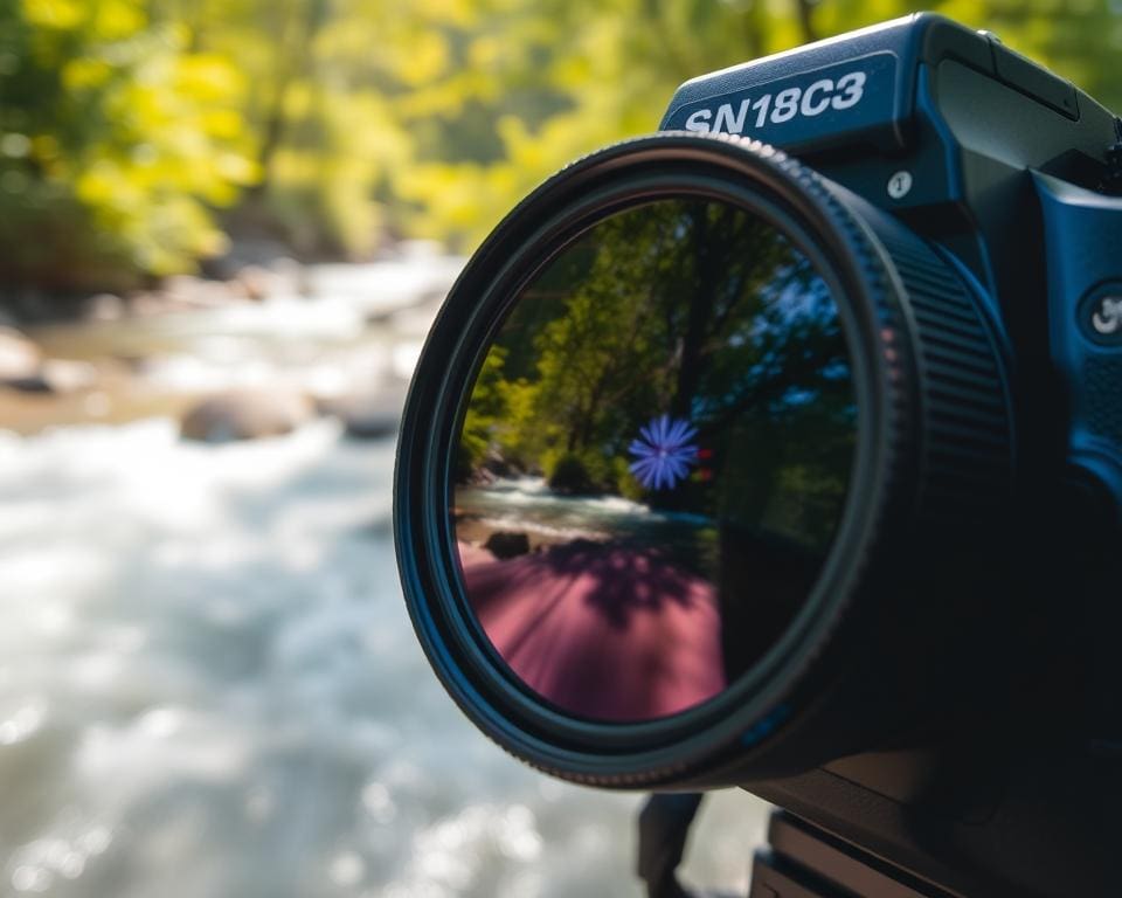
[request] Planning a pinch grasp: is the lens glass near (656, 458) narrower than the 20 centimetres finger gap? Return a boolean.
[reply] true
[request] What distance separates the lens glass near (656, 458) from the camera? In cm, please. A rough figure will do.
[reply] approx. 21 centimetres
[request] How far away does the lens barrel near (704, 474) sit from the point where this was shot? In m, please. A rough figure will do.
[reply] approx. 0.20 metres
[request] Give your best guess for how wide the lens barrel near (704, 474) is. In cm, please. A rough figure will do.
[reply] approx. 8 centimetres
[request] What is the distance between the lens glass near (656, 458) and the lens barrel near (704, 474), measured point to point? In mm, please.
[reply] approx. 8 millimetres
